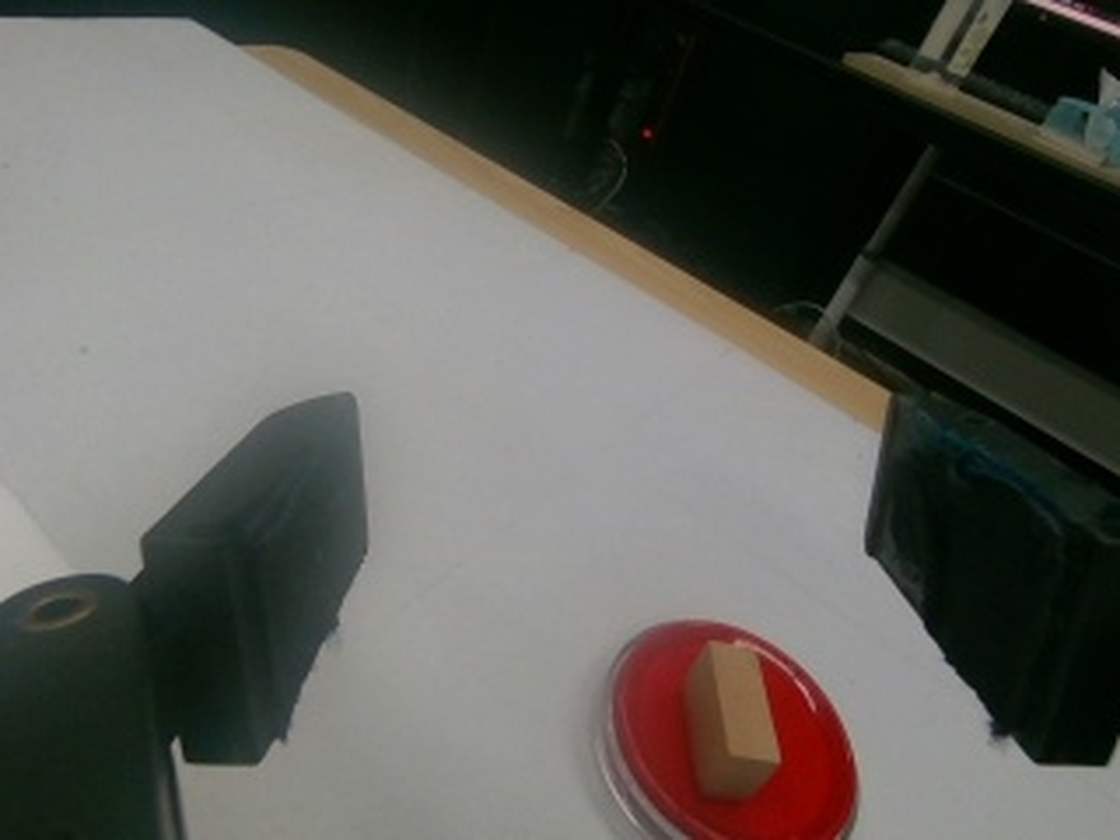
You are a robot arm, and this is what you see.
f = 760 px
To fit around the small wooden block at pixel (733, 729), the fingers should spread 23 millimeters.
